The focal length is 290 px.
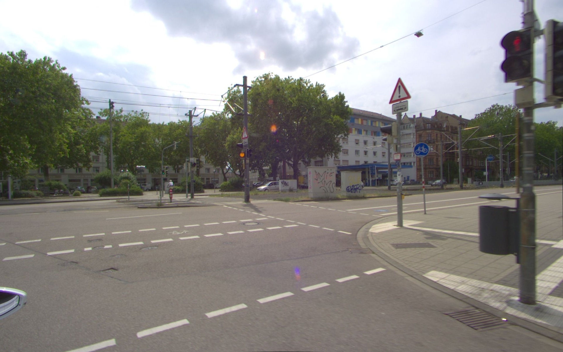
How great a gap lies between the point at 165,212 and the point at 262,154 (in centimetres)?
3684

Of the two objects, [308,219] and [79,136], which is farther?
[79,136]

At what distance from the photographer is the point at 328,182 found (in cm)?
1981

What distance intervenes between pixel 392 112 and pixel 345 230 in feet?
12.8

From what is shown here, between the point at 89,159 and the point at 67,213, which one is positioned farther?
the point at 89,159

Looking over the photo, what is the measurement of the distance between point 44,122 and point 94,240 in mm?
31884

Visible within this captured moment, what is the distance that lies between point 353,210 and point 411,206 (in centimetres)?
425

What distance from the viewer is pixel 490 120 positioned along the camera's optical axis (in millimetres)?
74739

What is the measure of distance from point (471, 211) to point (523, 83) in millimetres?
11564

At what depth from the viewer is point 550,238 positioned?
6686 millimetres

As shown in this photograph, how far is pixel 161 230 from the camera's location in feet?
29.0

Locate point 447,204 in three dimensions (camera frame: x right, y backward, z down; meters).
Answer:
(9.82, -17.02, 1.33)

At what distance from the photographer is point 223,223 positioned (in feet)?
33.5

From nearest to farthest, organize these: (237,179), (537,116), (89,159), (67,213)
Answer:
(537,116) → (67,213) → (237,179) → (89,159)

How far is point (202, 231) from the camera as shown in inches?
339

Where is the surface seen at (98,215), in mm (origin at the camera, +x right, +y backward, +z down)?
(-8046, -12597, 1417)

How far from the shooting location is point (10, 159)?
3718 centimetres

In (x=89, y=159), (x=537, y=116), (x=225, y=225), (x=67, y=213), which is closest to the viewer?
(x=537, y=116)

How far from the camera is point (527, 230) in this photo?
11.6ft

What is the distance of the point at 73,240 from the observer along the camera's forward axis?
7439 millimetres

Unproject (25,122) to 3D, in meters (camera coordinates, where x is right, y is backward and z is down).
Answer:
(-26.34, -29.60, -5.79)

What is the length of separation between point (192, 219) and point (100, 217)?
12.9 ft

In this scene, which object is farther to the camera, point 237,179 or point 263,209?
point 237,179
